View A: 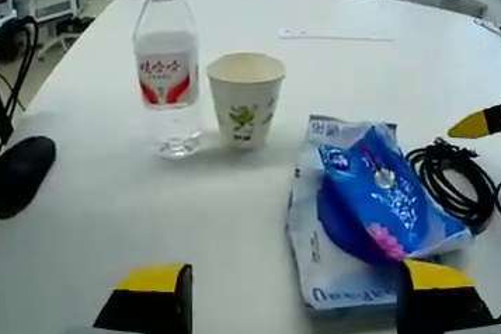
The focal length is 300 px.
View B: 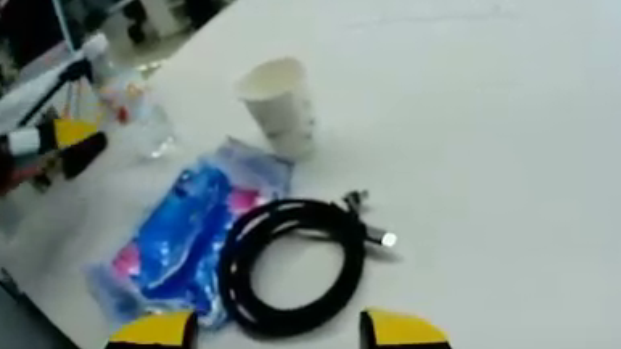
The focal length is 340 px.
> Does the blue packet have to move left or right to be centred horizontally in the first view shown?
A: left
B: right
A
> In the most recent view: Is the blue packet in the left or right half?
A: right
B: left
B
